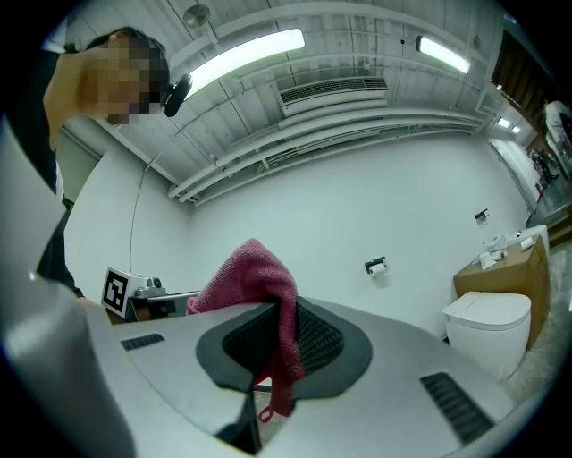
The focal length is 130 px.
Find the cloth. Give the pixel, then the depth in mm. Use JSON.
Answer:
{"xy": [260, 287], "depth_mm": 99}

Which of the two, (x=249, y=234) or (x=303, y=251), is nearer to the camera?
(x=303, y=251)

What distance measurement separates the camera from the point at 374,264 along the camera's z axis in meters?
1.01

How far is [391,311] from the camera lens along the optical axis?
894 millimetres

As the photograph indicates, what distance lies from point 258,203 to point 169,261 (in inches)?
55.66

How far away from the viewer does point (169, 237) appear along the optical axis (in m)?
1.51

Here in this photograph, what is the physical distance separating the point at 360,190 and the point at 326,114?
0.94 m

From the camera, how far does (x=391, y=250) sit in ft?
3.52

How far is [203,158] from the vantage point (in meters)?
1.65

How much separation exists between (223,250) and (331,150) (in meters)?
1.86

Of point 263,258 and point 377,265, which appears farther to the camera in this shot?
point 377,265

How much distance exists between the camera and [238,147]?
4.923ft

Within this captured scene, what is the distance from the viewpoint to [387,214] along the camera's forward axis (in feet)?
3.90

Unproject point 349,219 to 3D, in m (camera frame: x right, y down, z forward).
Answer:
(0.615, -0.111, 1.291)

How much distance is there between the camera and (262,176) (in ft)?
6.02

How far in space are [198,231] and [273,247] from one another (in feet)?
4.19

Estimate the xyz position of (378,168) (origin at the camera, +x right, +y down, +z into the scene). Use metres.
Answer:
(1.099, -0.753, 1.378)

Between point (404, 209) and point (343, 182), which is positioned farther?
point (343, 182)
